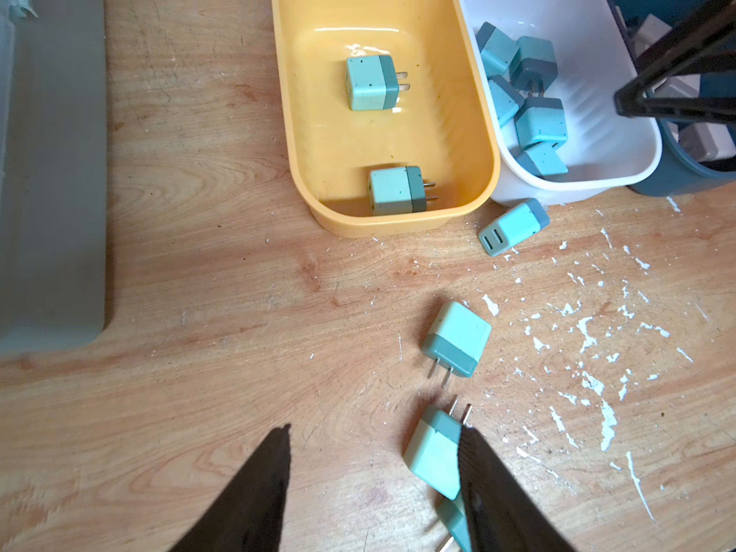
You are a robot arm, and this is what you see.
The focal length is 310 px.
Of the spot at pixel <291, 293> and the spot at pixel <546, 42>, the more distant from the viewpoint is the spot at pixel <546, 42>.
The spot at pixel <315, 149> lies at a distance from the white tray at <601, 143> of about 30 cm.
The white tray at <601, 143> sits 32 cm from the camera.
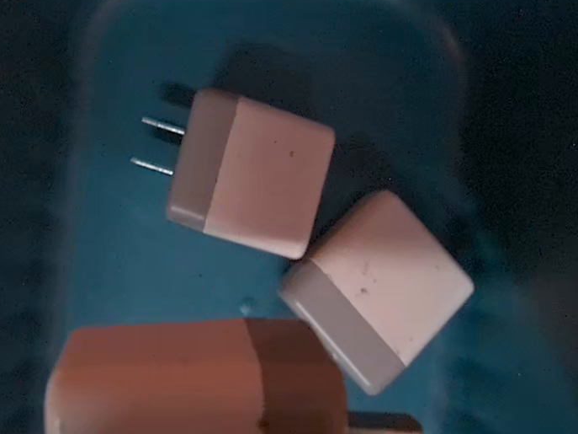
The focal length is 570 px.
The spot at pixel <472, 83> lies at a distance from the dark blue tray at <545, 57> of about 4 cm.
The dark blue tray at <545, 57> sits 17 cm from the camera.
